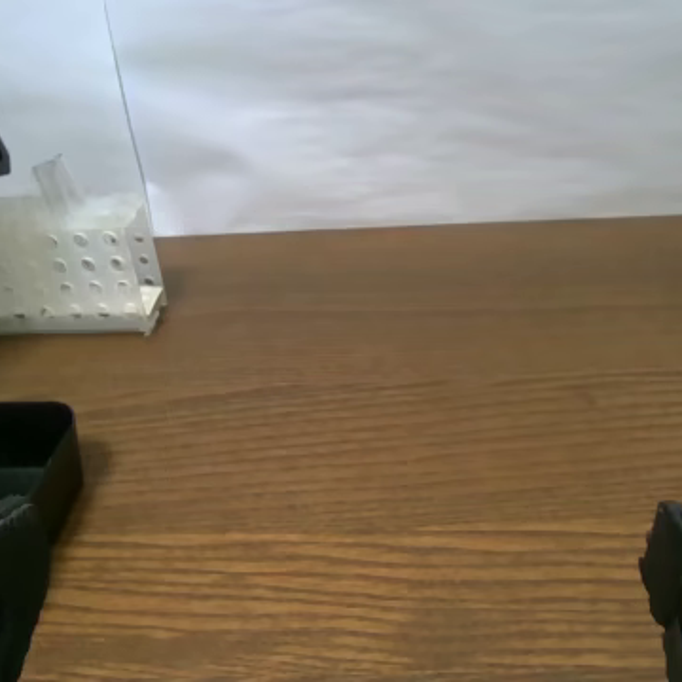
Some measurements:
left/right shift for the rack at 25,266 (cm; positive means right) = -24.0
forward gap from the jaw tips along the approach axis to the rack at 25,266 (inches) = 13.8
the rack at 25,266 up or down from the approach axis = down
